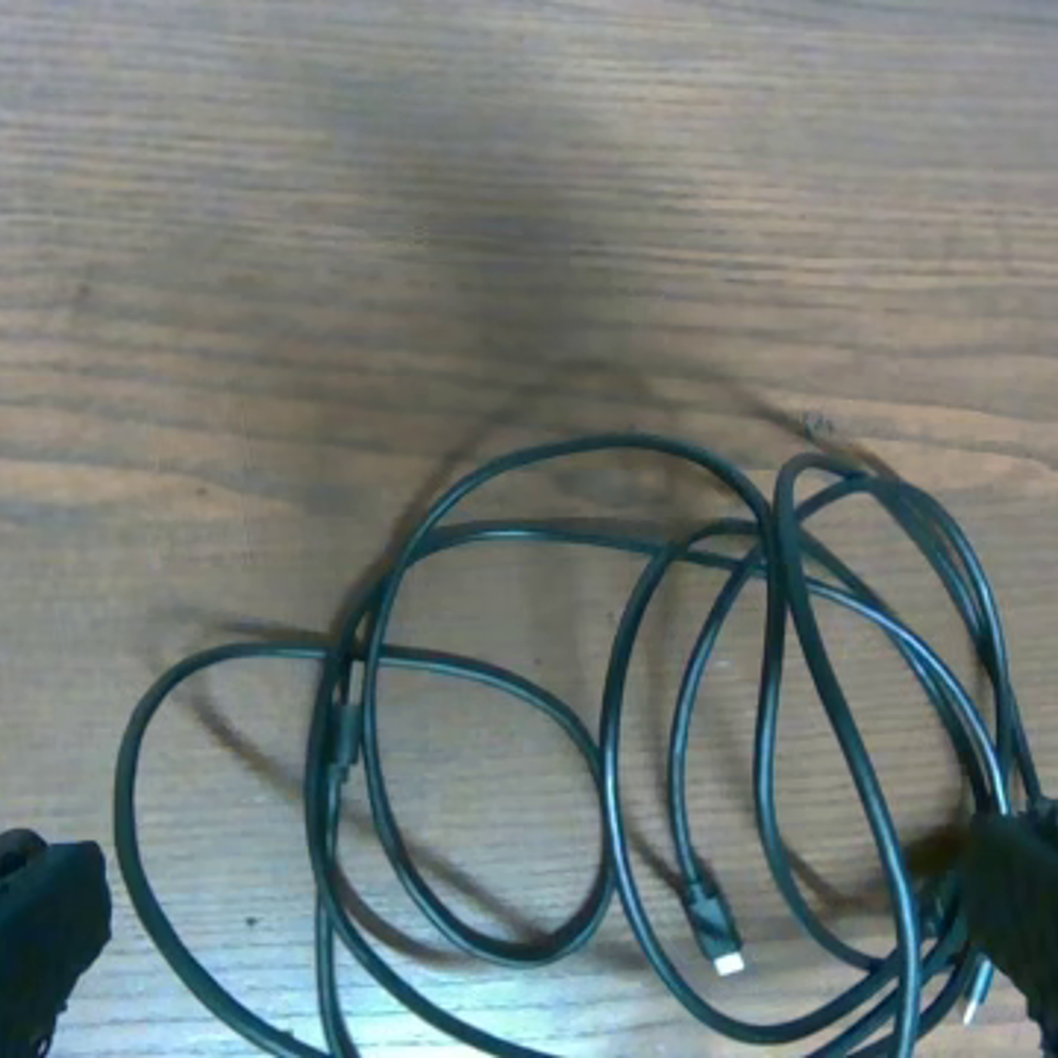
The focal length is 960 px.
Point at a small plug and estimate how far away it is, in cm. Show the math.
Position in the image: (709, 912)
Edge pixels: (698, 881), (729, 973)
Span in pixels = sqrt((729 - 698)^2 + (973 - 881)^2) = 97 px
Physical span ≈ 2.7 cm
Distance from the camera = focal length * physical span / span in pixels = 960 * 2.7 / 97 = 26.7 cm
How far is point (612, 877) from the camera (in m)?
0.274
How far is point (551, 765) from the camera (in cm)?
28.6
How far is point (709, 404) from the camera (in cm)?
32.1
